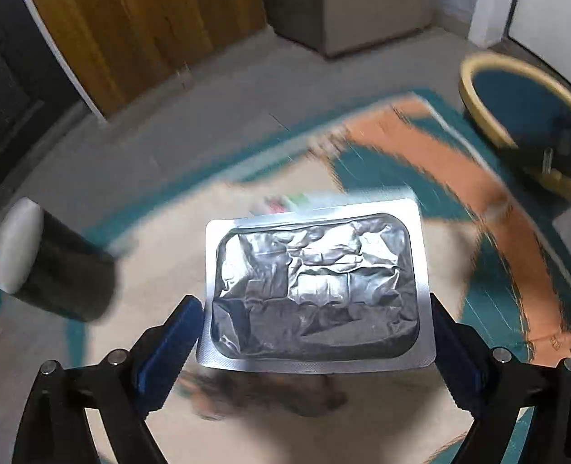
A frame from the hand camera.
1. How far do you reckon the crinkled silver foil pouch located at [313, 286] is from the patterned mat located at [517, 236]?
A: 425 mm
B: 216 mm
B: 216 mm
2. Tell me which of the patterned mat located at [517, 236] and the crinkled silver foil pouch located at [313, 286] is more distant from the lens.
A: the patterned mat
B: the crinkled silver foil pouch
A: the patterned mat
3. Using depth, how far is point [145, 153] from point [256, 379]?
A: 303 mm
B: 692 mm
C: 457 mm
D: 200 mm
B: 692 mm
4. Can you tell how far point [483, 174] is from the camera?
A: 357 mm
B: 135 mm
C: 581 mm
D: 220 mm
D: 220 mm
5. Need depth of point [297, 386] from the camera.
A: 105 mm
B: 318 mm
C: 183 mm
D: 554 mm
C: 183 mm
6. Answer this for the image: point [145, 153] closer to the camera than point [544, 184]?
A: Yes
B: No
B: No
7. If I'm looking through this camera, how far away is point [506, 55]?
A: 1054 mm
B: 1644 mm
C: 676 mm
C: 676 mm
